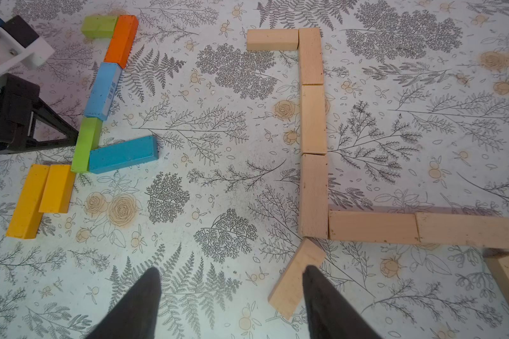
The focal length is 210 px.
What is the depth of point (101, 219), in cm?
28.0
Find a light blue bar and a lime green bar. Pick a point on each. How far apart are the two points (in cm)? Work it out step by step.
Light blue bar: pixel (103, 92), depth ~ 31.8 cm
Lime green bar: pixel (87, 143), depth ~ 29.8 cm
Offset across the image ~ 7.4 cm
Depth offset = 31.8 - 29.8 = 2.0 cm
Distance = sqrt(offset across the image**2 + depth offset**2) = sqrt(7.4**2 + 2.0**2) = 7.7 cm
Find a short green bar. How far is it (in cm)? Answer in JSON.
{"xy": [99, 25], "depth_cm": 35.8}
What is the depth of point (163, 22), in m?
0.365
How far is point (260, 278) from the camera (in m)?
0.242
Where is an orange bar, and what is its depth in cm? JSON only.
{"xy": [122, 40], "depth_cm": 34.4}
